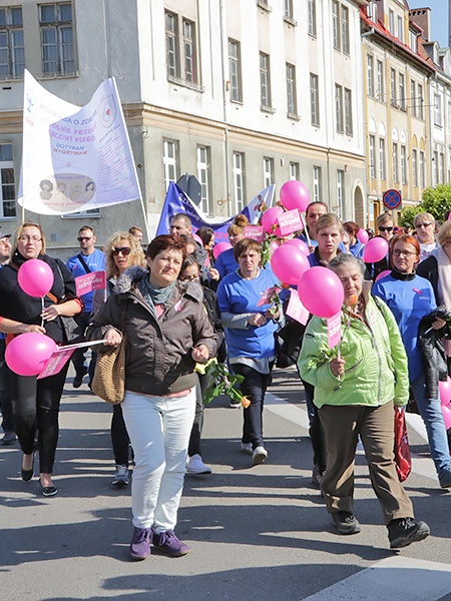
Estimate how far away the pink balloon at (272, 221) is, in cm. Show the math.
Edge pixels: (277, 205), (264, 231)
Physical size ≈ 33.0 cm
Size in pixels = √((277 − 264)² + (231 − 205)²) = 29 px
Focal length ≈ 940 px
Depth = focal length × physical size ÷ size in pixels = 940 × 33.0 ÷ 29 = 1069.7 cm
